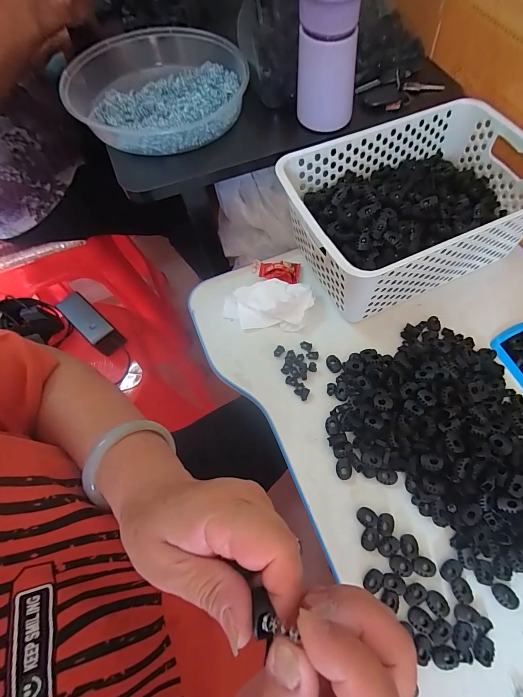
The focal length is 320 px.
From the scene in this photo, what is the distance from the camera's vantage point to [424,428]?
0.977 feet

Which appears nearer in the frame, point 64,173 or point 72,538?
point 72,538

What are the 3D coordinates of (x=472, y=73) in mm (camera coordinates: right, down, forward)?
(328, -407, 495)

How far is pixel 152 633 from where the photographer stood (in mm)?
219

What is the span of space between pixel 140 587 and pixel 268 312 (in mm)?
317

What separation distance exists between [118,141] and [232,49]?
21.8 cm

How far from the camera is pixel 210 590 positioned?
14.2 centimetres

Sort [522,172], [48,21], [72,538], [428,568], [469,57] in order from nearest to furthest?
[72,538]
[428,568]
[522,172]
[469,57]
[48,21]

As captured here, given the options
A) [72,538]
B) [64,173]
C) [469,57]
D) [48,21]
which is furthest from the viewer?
[64,173]

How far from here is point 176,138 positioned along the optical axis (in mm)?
450

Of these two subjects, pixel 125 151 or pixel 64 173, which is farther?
pixel 64 173

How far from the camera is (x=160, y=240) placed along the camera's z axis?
139.0 centimetres

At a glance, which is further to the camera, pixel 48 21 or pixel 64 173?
pixel 64 173

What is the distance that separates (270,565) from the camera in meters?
0.14

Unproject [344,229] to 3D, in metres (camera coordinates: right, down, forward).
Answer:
(0.106, -0.135, 0.390)

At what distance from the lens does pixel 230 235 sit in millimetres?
544

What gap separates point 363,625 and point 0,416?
28.1 centimetres

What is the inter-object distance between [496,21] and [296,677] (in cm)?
73.1

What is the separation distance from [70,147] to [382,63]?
0.62m

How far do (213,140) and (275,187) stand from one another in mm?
96

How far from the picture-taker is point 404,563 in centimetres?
27.5

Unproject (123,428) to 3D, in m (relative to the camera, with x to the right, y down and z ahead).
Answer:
(-0.098, 0.064, 0.255)

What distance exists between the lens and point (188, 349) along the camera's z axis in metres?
1.08
